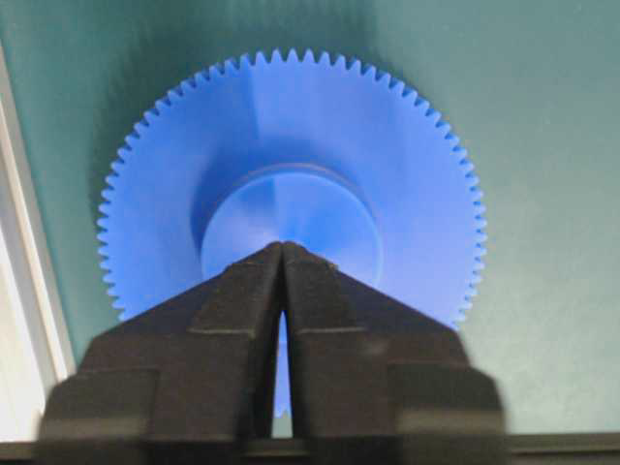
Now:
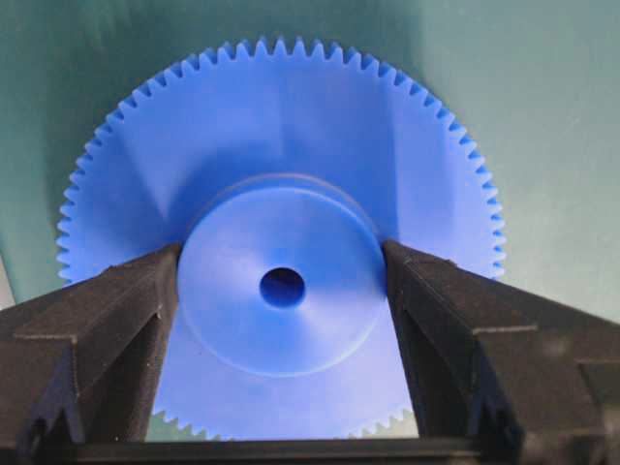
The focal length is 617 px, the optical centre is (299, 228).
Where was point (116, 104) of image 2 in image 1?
[151, 105]
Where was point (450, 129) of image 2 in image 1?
[437, 126]
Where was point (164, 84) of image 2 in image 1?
[194, 87]
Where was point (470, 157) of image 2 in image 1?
[454, 151]
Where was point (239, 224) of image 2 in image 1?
[257, 204]
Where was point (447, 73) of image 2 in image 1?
[433, 80]
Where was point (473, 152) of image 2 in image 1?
[457, 147]
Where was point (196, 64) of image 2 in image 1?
[221, 70]
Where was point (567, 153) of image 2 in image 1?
[538, 150]
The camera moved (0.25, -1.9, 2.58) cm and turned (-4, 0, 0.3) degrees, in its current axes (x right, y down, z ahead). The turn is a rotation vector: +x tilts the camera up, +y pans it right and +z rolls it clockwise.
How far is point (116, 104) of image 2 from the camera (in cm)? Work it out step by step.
In image 1: (151, 105)
Lens distortion: small
Without the rotation = (151, 105) rotated by (4, 0, -0.3) degrees = (148, 60)
Parallax in y = 60 - 104 = -44 px
Pixels from centre = 60 - 228 = -168 px
Depth = (focal length * move down - pixels from centre * move ahead) / parallax = (617 * (-1.9) - (-168) * 2.58) / (-44) = (-1172.3 - (-433.44)) / (-44) = -738.86 / (-44) = 16.8 cm
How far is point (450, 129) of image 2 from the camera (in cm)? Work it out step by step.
In image 1: (437, 126)
Lens distortion: small
Without the rotation = (437, 126) rotated by (4, 0, -0.3) degrees = (438, 80)
Parallax in y = 80 - 129 = -49 px
Pixels from centre = 80 - 228 = -148 px
Depth = (focal length * move down - pixels from centre * move ahead) / parallax = (617 * (-1.9) - (-148) * 2.58) / (-49) = (-1172.3 - (-381.84)) / (-49) = -790.46 / (-49) = 16.1 cm
